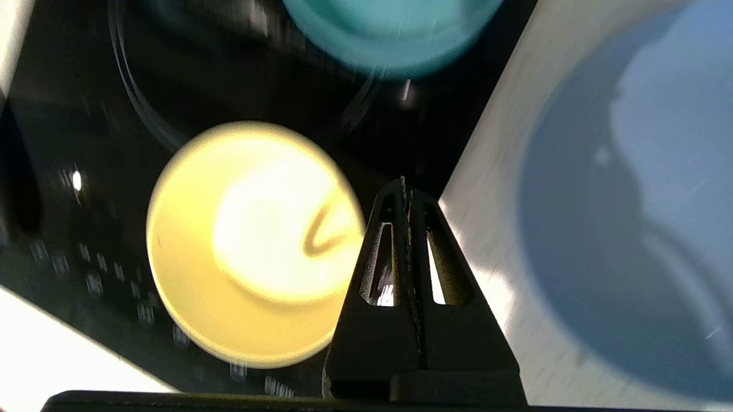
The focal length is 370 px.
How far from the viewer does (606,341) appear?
21.5 cm

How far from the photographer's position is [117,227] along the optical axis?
0.254m

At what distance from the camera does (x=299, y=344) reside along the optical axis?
198mm

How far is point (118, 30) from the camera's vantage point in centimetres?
23.9

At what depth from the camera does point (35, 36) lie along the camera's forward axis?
0.249 meters

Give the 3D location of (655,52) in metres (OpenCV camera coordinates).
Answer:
(0.151, -0.085, 0.195)

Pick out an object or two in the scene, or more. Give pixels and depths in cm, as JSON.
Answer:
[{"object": "glossy round yellow bowl", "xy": [251, 245], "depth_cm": 22.8}]

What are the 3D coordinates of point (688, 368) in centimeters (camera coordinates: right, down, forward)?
(17.9, 8.7, 20.8)

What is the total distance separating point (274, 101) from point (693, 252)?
0.841 feet

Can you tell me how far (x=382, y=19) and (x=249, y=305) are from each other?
18.1 cm

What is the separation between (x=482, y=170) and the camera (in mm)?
217

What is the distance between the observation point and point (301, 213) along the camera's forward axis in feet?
0.738

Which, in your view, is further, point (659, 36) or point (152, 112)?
point (152, 112)

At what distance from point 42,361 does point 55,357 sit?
0.44 inches

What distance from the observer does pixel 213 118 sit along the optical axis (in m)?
0.236

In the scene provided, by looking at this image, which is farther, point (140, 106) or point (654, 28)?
point (140, 106)

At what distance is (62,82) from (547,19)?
0.307 meters
